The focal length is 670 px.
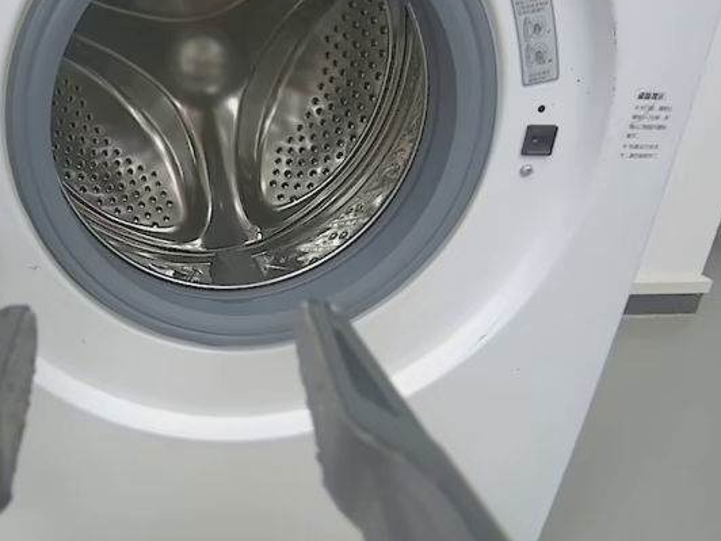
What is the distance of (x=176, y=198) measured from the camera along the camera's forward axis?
2.802 feet

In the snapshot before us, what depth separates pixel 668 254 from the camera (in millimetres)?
1417

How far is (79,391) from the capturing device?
50.4 cm

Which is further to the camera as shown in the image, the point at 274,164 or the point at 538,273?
the point at 274,164

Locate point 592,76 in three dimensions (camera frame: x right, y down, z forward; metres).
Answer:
(0.154, -0.134, 0.517)

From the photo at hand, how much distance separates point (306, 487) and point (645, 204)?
1.148ft

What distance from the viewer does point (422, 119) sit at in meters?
0.530

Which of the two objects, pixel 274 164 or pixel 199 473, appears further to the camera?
pixel 274 164

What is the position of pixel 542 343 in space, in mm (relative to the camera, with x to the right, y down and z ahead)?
(140, 60, 594)

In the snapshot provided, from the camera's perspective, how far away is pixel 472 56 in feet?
1.604

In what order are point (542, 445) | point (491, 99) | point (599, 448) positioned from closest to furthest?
point (491, 99) < point (542, 445) < point (599, 448)

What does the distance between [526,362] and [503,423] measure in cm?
6.3

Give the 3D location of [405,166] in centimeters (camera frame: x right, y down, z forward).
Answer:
(3.2, -8.2, 55.2)

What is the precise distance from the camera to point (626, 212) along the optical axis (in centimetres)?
55.7

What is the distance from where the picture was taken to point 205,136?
0.842 m

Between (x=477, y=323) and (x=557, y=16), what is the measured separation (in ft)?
0.762

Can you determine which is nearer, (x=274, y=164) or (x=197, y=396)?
(x=197, y=396)

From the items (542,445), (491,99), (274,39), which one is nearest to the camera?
(491,99)

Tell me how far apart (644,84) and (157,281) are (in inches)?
14.77

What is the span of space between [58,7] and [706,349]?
4.069ft

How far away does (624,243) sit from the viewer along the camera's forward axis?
569mm

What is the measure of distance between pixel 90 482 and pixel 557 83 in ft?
1.568

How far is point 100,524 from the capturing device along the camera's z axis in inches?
21.98
